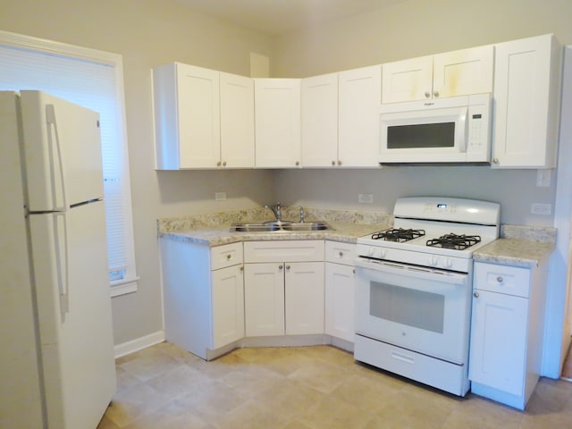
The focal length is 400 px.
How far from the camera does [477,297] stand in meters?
2.40

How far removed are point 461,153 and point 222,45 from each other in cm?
233

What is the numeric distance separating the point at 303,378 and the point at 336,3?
2933 mm

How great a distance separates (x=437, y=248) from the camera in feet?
8.16

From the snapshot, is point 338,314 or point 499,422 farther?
point 338,314

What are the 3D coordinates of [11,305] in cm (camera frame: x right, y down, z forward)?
(-120, 40, 173)

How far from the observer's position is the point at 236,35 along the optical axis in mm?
3766

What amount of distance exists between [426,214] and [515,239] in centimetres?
62

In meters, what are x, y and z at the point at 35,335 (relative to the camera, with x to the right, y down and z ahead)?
(-1.11, 0.54, 1.76)

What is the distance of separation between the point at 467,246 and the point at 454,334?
1.82ft

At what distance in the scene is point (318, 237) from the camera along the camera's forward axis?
3.11 metres

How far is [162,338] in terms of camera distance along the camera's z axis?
3.36 meters

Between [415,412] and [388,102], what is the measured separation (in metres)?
2.12

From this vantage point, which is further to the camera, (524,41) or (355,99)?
(355,99)

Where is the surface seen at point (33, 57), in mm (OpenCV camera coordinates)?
(-1592, -989, 2498)

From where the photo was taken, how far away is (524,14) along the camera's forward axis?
268cm

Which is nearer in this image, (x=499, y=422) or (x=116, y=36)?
(x=499, y=422)

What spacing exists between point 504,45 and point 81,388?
10.2ft

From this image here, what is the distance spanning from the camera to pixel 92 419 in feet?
6.86

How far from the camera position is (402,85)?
114 inches

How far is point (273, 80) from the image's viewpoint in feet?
11.5
